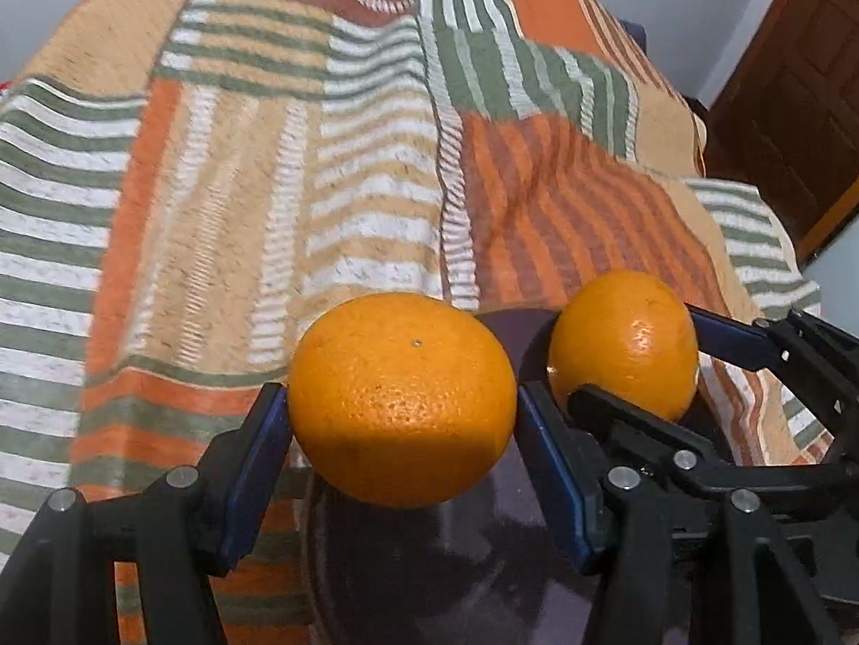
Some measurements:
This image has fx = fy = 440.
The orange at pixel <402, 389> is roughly 57 mm across.
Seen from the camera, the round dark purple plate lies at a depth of 123 mm.
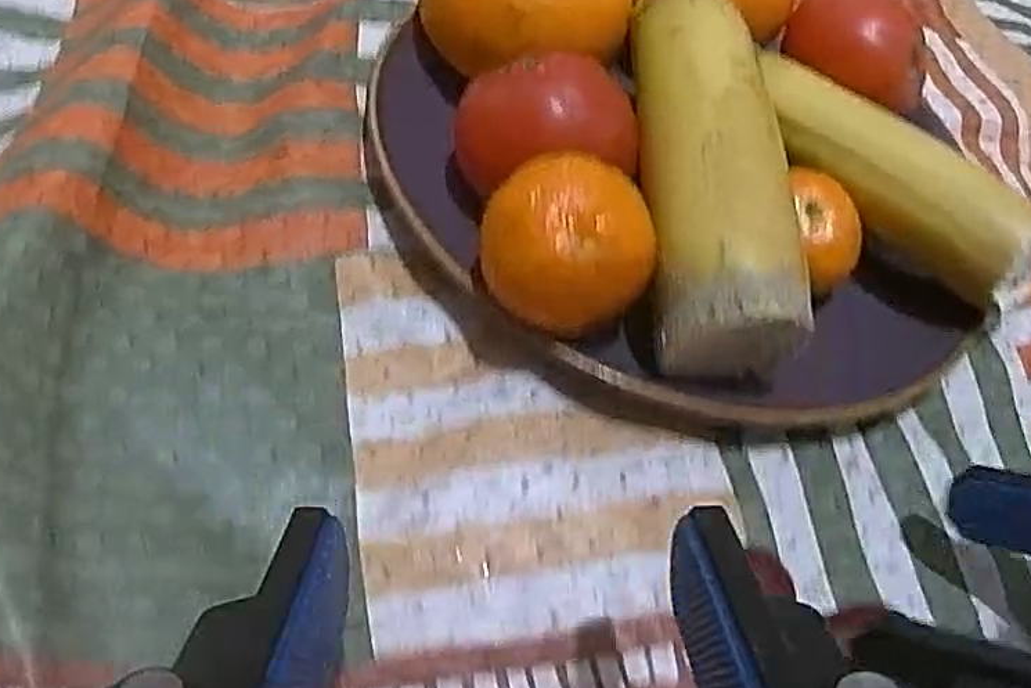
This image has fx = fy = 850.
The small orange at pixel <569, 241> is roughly 38 mm across.
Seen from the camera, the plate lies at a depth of 214 mm.
